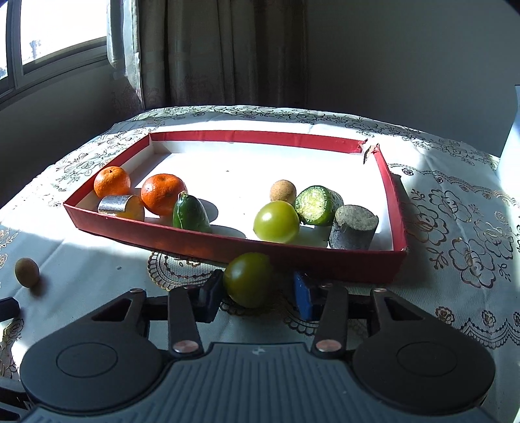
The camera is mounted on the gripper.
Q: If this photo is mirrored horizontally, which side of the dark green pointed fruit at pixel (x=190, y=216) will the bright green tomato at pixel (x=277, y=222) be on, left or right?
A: left
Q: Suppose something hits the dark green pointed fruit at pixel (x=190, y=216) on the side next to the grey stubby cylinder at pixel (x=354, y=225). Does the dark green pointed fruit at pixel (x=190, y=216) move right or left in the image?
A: left
